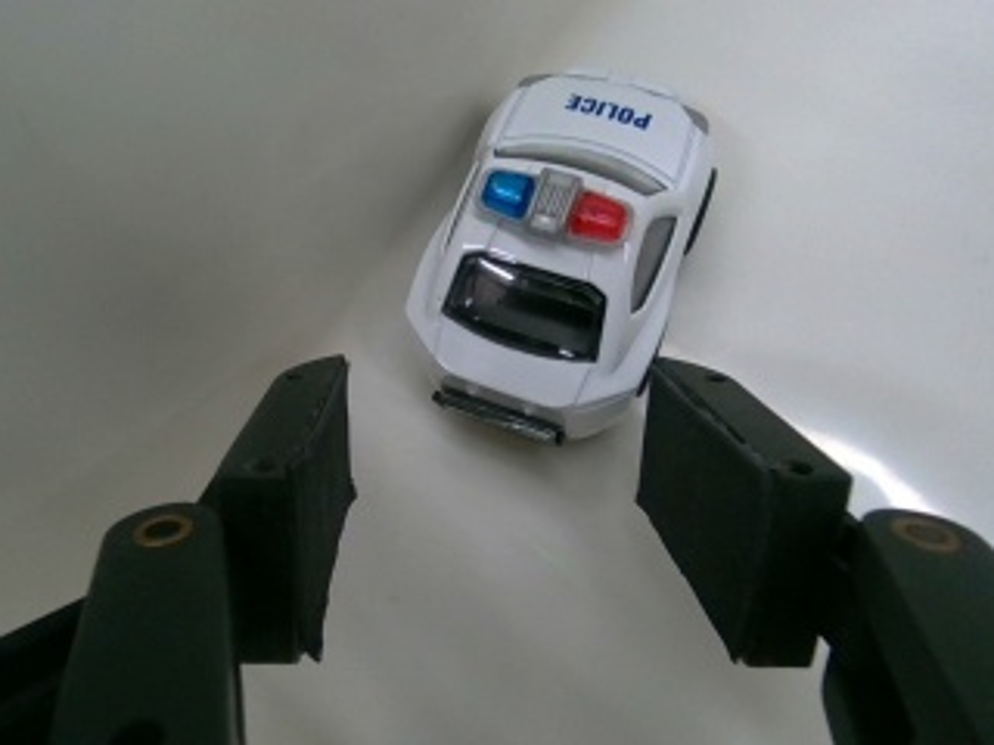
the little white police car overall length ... 6 centimetres
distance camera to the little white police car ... 11 centimetres
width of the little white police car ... 4 centimetres
